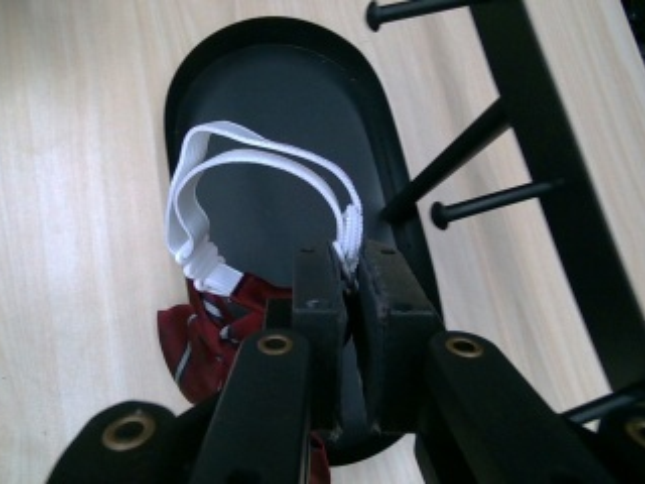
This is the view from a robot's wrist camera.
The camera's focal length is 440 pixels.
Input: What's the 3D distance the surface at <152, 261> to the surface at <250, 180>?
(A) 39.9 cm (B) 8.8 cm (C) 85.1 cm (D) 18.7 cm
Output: (B) 8.8 cm
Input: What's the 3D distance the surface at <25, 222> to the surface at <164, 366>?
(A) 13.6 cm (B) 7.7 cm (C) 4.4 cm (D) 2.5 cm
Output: (A) 13.6 cm
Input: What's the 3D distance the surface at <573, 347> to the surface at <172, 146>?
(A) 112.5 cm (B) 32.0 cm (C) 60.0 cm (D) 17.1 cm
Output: (B) 32.0 cm
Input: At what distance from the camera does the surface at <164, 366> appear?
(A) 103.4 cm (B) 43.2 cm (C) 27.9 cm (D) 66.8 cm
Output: (C) 27.9 cm
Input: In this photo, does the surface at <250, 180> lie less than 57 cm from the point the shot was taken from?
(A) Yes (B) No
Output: (A) Yes
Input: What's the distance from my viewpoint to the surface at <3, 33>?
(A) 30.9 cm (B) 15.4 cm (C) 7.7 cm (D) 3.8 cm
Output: (A) 30.9 cm
